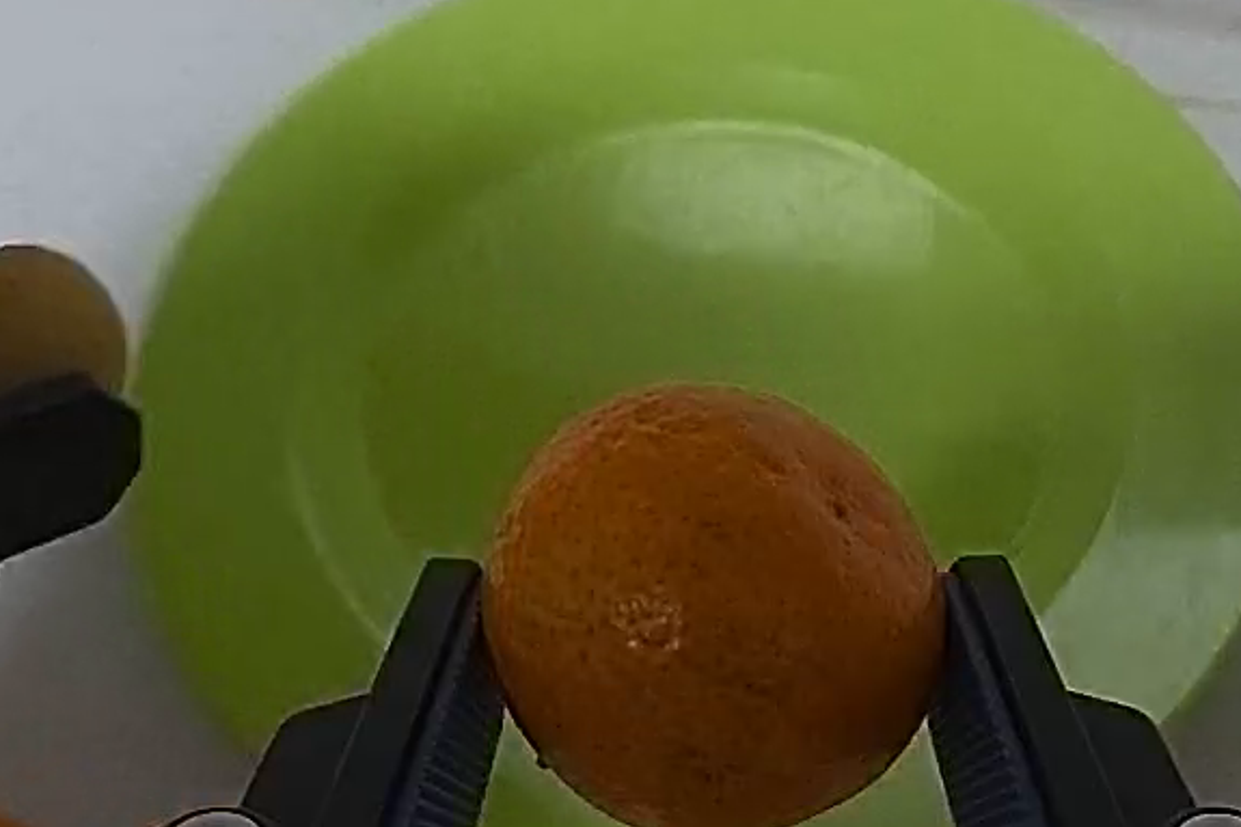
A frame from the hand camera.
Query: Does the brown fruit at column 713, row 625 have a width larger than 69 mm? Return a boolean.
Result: false
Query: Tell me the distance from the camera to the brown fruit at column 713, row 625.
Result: 99 mm
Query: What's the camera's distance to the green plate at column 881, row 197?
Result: 272 mm
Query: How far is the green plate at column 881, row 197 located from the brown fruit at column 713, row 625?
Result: 180 mm
